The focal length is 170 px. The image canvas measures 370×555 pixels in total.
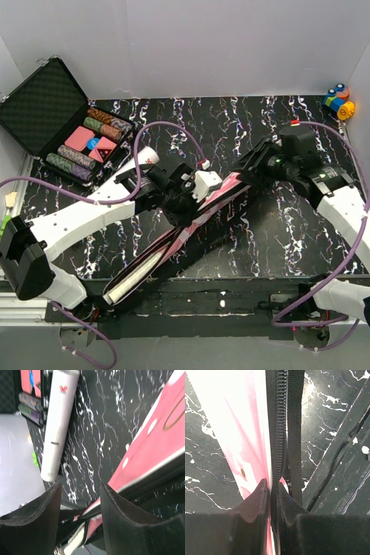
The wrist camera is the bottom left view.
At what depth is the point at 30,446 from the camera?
0.811m

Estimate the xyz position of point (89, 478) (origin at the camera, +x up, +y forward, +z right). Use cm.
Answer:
(-5.1, 51.9, -1.0)

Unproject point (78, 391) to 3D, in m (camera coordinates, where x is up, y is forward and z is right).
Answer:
(0.191, 0.449, -0.040)

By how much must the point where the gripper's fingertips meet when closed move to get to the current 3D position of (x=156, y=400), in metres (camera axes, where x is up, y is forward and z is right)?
(0.133, 0.158, 0.125)

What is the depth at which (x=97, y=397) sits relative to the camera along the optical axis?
406 millimetres

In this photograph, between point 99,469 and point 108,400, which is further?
point 99,469

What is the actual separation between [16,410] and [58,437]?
0.318 meters

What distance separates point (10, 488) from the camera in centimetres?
75.9

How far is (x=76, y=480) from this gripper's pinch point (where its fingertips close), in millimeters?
435

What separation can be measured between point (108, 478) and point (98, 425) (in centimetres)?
14.5

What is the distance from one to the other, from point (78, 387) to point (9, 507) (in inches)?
25.44

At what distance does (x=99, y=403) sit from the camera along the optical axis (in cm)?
40.7

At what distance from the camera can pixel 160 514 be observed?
1.208 feet

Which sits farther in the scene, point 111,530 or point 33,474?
point 33,474

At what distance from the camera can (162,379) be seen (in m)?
0.291

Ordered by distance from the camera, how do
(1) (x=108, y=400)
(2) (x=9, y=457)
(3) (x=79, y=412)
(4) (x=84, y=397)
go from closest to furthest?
1. (1) (x=108, y=400)
2. (4) (x=84, y=397)
3. (3) (x=79, y=412)
4. (2) (x=9, y=457)

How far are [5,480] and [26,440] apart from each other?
0.697 feet

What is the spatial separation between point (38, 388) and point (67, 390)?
0.623 ft

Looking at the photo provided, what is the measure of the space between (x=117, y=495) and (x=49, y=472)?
1.724ft

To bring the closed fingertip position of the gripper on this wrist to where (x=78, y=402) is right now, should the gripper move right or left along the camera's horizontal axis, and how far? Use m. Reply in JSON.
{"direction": "left", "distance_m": 0.028}

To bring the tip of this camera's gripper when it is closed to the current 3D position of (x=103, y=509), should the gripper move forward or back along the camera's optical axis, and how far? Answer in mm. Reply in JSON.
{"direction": "back", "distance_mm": 24}

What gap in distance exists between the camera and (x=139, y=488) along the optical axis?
0.483 ft

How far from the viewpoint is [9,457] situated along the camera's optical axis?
755 mm

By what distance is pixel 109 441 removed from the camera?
0.418m

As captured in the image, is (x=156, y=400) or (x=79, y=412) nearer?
(x=156, y=400)

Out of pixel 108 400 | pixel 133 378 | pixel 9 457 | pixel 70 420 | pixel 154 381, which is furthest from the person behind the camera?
pixel 9 457

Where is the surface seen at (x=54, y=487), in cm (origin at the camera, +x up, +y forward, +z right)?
(-1.9, 12.4, -2.9)
